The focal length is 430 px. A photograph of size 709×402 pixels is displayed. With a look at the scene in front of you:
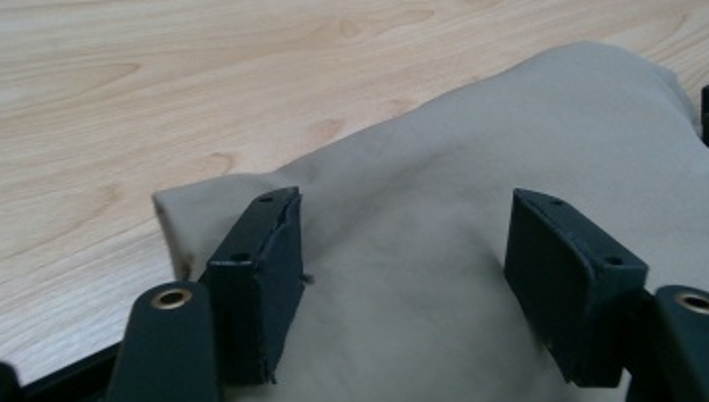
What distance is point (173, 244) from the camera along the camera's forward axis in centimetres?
13.0

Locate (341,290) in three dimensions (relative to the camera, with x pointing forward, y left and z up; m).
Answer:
(0.121, 0.004, -0.025)

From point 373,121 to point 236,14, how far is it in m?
0.095

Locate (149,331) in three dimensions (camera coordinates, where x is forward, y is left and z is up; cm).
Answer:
(6.0, 2.9, -1.8)

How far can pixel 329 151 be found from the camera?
0.171m

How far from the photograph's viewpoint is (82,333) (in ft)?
0.415

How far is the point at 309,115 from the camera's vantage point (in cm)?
18.9

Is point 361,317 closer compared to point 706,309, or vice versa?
point 706,309

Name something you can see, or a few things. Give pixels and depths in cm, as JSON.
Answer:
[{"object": "cloth", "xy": [458, 159], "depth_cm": 17.1}]

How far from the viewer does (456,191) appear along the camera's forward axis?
0.162 metres

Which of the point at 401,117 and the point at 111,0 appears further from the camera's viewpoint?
the point at 111,0

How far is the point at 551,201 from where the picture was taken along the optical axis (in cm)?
9.6

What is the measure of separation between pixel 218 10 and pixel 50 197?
12.4cm

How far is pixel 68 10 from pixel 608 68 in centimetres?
26.7

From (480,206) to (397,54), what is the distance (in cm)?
10.6

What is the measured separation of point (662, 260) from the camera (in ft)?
0.525

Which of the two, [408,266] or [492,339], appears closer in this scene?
[492,339]

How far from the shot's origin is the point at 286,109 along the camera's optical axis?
0.189 m
